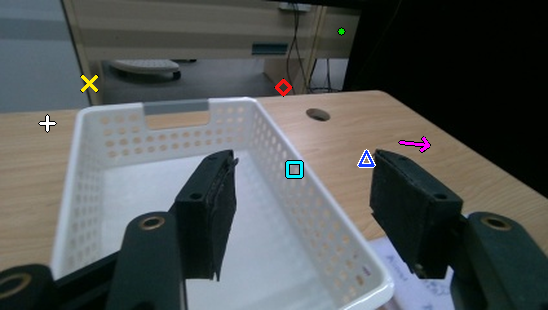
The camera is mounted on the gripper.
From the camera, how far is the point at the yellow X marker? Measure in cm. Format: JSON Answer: {"answer_cm": 125}
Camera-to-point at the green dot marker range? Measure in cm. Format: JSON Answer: {"answer_cm": 161}
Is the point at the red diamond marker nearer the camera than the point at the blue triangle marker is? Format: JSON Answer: {"answer": false}
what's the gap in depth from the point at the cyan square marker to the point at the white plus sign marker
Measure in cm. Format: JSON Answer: {"answer_cm": 10}
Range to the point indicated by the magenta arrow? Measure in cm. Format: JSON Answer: {"answer_cm": 53}
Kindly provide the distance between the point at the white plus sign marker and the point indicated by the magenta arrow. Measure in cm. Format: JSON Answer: {"answer_cm": 64}
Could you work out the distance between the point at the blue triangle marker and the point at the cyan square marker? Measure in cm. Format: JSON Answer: {"answer_cm": 20}
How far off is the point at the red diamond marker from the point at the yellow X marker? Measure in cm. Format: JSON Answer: {"answer_cm": 114}
